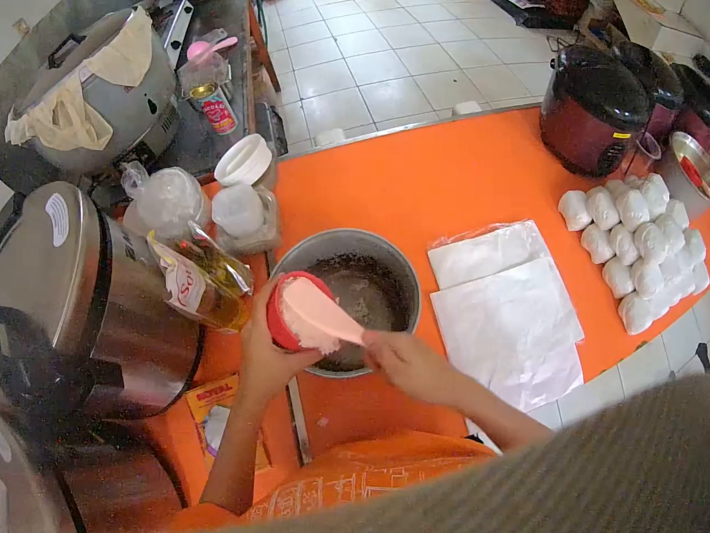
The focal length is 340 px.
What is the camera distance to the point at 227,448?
1.154 feet

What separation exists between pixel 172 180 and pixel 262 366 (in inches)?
18.50

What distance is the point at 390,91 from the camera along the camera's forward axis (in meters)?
1.986

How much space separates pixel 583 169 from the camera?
2.181 feet

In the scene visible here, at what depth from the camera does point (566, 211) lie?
630 mm

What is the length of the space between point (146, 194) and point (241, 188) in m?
0.189

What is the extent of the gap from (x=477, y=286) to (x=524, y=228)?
165mm

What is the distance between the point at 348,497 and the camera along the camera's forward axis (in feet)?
0.781

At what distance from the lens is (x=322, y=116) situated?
6.436ft

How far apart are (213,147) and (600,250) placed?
1007 millimetres

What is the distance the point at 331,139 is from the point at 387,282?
40.4cm

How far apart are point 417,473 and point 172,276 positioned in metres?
0.388

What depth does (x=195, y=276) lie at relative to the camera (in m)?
0.474

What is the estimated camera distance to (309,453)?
532 millimetres

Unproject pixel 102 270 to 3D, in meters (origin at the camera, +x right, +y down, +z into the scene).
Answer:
(-0.324, 0.010, 0.355)

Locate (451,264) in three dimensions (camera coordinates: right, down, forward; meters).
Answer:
(0.185, -0.003, 0.642)

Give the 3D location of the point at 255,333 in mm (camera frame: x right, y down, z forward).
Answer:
(-107, 74, 358)

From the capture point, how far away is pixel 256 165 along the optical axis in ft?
2.144
